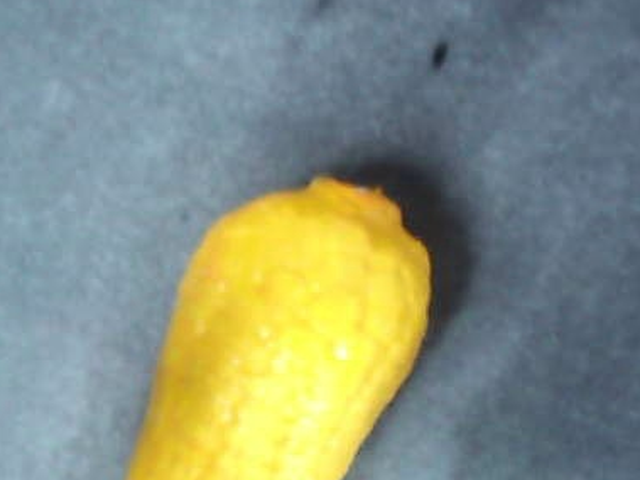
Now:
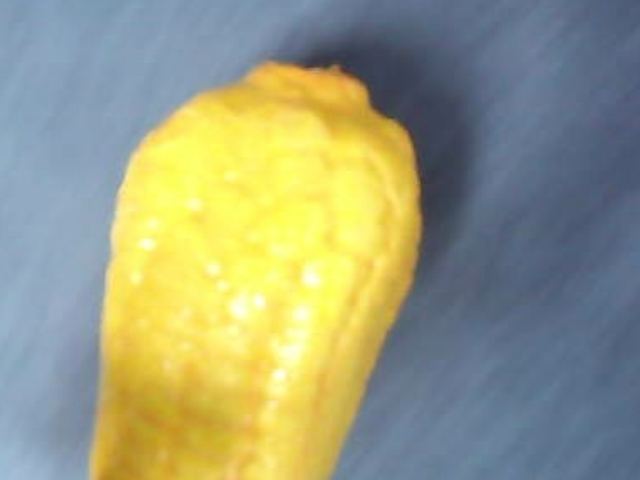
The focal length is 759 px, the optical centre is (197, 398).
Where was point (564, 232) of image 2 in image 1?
hidden
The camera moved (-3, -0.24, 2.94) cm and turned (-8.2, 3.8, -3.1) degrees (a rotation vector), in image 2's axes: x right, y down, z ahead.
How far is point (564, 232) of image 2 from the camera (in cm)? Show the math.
Match in image 1: hidden, so can't triangulate
Depth by eye ≈ 12.5 cm
